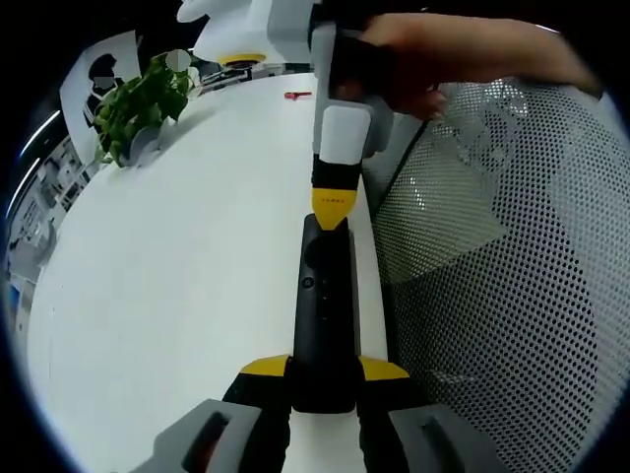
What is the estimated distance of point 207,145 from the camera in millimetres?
323

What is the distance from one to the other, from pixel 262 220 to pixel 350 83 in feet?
0.506

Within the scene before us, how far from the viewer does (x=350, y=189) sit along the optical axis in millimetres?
118

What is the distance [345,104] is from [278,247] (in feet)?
0.426

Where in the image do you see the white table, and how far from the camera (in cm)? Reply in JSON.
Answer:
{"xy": [177, 256], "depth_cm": 17.5}

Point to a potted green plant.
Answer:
(143,103)

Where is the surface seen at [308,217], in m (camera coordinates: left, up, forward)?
(0.015, 0.030, 0.175)

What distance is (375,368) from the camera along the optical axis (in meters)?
0.088

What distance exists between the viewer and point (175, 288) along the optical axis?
0.155m

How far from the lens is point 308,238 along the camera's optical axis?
15.9 centimetres

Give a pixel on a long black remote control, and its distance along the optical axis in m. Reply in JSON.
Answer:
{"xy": [323, 305], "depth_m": 0.129}

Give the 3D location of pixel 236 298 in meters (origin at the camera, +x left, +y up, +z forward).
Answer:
(0.071, -0.036, 0.152)

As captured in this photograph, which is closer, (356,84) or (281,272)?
(356,84)

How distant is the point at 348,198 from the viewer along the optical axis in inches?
4.88

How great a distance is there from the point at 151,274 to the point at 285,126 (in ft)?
1.096

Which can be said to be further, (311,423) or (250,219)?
(250,219)

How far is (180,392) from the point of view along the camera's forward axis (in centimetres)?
10.4

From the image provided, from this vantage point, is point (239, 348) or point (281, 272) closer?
point (239, 348)

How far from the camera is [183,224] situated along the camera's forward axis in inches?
7.89

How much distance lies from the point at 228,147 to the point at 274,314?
1.014 feet
